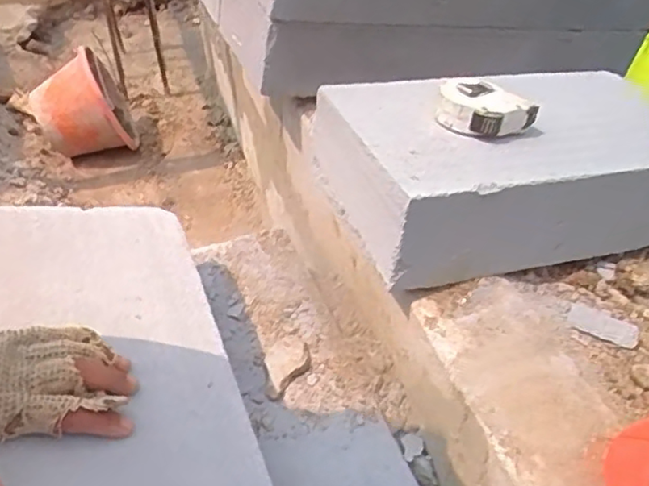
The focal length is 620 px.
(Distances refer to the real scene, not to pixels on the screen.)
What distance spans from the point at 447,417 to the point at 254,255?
343 mm

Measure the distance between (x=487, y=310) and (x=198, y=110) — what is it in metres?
1.335

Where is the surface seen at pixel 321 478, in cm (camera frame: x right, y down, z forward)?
(-0.2, 20.7, 54.5)

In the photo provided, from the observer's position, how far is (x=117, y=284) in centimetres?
55.5

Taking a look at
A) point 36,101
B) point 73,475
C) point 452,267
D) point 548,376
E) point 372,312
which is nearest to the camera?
point 73,475

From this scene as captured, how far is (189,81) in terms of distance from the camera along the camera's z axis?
1897mm

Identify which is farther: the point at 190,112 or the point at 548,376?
the point at 190,112

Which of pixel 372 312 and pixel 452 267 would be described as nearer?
pixel 452 267

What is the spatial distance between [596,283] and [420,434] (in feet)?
0.759

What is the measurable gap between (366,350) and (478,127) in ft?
0.839

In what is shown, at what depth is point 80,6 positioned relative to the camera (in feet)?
7.239

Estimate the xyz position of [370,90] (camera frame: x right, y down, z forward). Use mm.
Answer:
(48, -157, 643)

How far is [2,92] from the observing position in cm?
170.5

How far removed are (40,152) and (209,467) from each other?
4.184 ft

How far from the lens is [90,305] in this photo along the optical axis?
1.723ft

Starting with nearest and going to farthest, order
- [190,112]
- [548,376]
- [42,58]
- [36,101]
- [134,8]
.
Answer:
[548,376], [36,101], [190,112], [42,58], [134,8]

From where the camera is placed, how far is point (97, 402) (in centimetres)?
41.5

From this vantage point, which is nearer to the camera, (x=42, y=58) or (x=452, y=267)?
(x=452, y=267)

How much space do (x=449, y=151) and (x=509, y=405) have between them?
0.716 feet

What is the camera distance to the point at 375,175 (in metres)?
0.505

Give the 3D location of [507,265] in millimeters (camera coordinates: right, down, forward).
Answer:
(169, 21, 577)

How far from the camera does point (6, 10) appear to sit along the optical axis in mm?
1969

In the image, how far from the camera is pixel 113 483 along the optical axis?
40.3 cm
